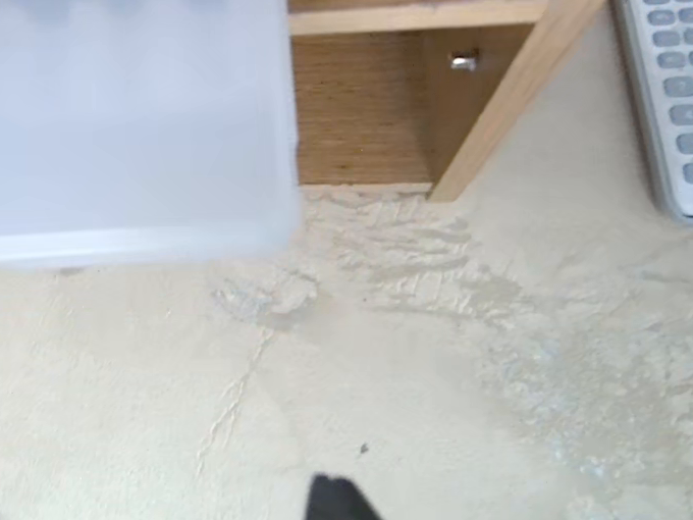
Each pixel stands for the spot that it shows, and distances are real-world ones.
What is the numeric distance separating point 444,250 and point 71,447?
185 mm

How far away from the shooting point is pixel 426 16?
0.16 metres

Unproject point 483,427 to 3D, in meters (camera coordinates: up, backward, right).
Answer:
(-0.060, -0.319, 0.050)

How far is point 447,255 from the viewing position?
1.082 feet

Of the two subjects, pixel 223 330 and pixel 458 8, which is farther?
pixel 223 330

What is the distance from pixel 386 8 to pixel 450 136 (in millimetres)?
117

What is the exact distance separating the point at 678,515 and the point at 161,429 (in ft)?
0.65

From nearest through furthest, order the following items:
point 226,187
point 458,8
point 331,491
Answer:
point 331,491 < point 226,187 < point 458,8

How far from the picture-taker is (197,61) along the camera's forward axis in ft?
0.42

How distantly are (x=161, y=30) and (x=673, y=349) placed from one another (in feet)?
0.87

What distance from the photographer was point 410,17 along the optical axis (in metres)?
0.16

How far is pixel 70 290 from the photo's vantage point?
31.6cm

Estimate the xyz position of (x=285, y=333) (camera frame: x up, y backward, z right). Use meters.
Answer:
(-0.030, -0.320, -0.029)

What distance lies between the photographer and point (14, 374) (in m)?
0.31

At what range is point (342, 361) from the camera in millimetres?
319

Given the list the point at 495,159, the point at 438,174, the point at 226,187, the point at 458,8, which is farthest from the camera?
the point at 495,159

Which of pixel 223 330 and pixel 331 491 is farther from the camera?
pixel 223 330

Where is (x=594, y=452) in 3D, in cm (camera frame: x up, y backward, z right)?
(-6.5, -32.1, 8.9)

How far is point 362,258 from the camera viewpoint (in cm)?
32.8

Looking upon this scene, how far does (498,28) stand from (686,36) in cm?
16.9

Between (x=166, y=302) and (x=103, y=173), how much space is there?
200mm

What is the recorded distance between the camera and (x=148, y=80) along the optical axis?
0.13 metres

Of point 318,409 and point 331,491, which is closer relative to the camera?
point 331,491
